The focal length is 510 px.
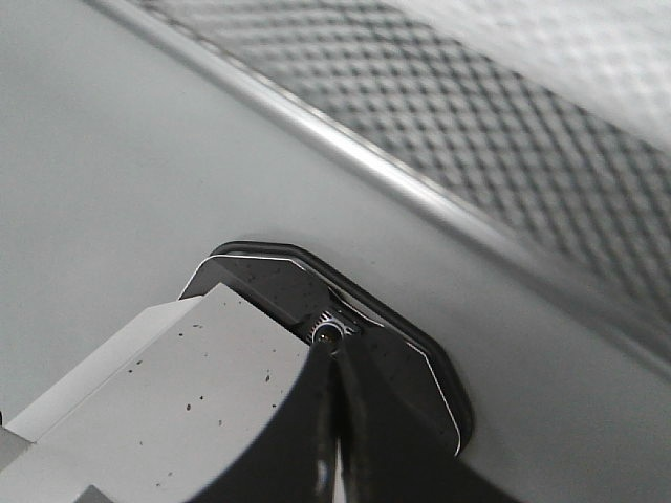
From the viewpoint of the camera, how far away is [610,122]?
181mm

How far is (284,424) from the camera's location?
0.260ft

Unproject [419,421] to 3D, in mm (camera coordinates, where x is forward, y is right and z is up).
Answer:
(80, 14, -28)

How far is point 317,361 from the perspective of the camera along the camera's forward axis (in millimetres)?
101

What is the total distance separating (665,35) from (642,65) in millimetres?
12

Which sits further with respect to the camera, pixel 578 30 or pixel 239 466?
pixel 578 30

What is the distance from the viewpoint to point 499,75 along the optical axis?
0.618 ft

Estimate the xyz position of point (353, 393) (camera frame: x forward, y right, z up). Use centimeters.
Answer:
(8.8, 0.4, -2.6)

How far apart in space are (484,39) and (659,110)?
63mm

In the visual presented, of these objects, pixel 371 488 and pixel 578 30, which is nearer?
pixel 371 488

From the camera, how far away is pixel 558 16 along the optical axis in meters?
0.178

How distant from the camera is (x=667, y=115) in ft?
0.564

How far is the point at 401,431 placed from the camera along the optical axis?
0.076 meters

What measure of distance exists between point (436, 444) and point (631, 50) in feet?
0.524

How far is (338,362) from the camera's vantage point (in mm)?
100

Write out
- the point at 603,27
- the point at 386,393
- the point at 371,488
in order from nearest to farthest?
the point at 371,488, the point at 386,393, the point at 603,27
